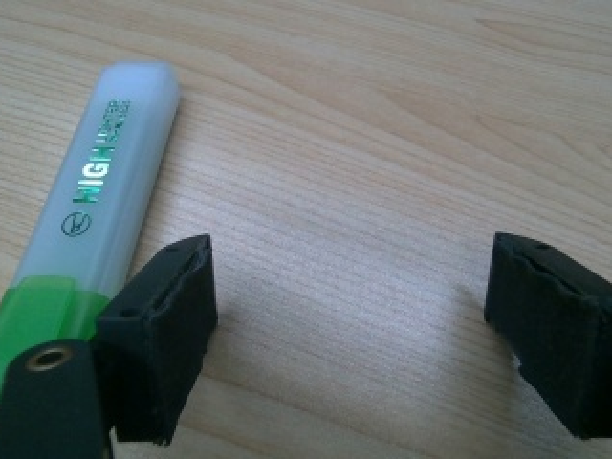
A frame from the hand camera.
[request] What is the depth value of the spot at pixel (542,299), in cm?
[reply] 7.1 centimetres
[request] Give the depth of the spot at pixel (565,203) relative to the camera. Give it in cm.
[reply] 12.1 centimetres
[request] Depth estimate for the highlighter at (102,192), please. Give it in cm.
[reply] 10.9 centimetres
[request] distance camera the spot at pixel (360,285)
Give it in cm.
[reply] 11.0 centimetres
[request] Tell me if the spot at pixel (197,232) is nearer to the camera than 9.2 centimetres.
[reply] no
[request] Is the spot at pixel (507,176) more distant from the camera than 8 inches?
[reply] no
